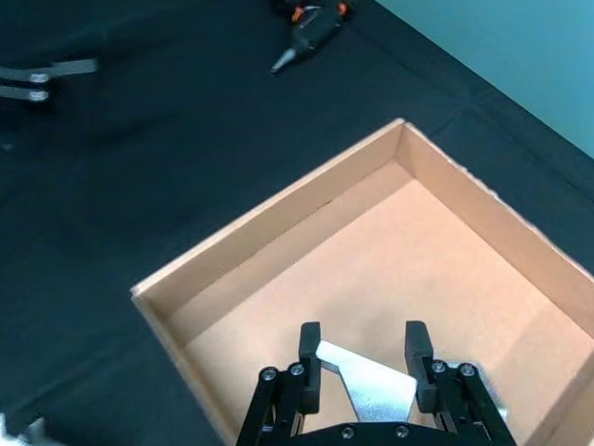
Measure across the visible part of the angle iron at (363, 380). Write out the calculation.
True size ≈ 1.6 cm
Edge pixels: (352, 406), (372, 360)
Size in the image = √((372 − 352)² + (406 − 360)²) = 50 px
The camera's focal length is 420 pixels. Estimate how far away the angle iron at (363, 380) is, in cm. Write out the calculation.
Distance = focal length × true size ÷ size in the image = 420 × 1.6 ÷ 50 = 13.4 cm
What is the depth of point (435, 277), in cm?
27.0
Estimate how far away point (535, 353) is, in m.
0.249
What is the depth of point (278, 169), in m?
0.310
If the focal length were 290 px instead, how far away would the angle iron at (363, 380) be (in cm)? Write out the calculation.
Distance = focal length × true size ÷ size in the image = 290 × 1.6 ÷ 50 = 9.3 cm
